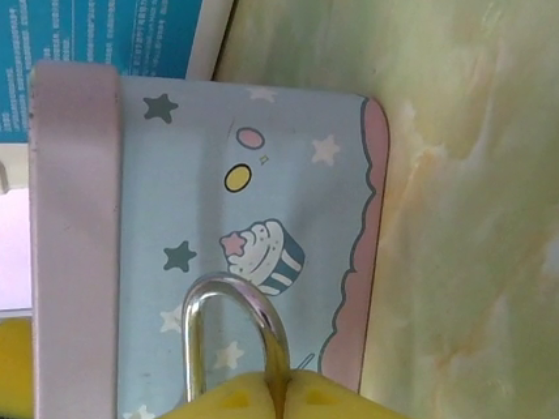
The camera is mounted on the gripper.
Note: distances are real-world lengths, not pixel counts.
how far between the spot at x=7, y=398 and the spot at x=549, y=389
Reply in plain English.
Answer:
Best guess: 0.144 meters.
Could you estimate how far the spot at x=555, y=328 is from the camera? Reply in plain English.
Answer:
Maybe 0.076 meters.
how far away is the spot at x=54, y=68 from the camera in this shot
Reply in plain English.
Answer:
Estimated at 0.099 meters.
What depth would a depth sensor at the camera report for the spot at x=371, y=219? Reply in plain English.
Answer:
0.119 meters.
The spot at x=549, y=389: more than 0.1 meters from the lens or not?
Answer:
No
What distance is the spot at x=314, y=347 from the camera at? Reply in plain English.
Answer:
Its depth is about 0.123 meters.
